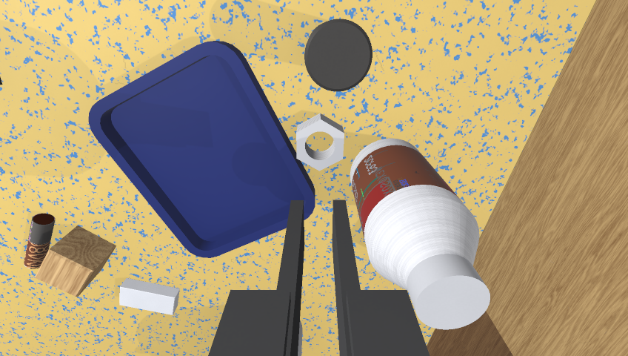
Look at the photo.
the block near (149, 296) depth beyond the bottle near (418, 233): 13.8 centimetres
distance from camera to the tray near (205, 150): 23.1 centimetres
measured depth of the cylinder near (338, 55): 13.6 centimetres
viewer distance to point (281, 49): 20.4 centimetres
the cube near (75, 261) distance from viewpoint: 23.8 centimetres
measured distance the block near (149, 296) to point (281, 49): 23.9 centimetres
the nut near (323, 156) depth: 22.5 centimetres
point (202, 87) vs the battery near (38, 239) farther: the battery near (38, 239)
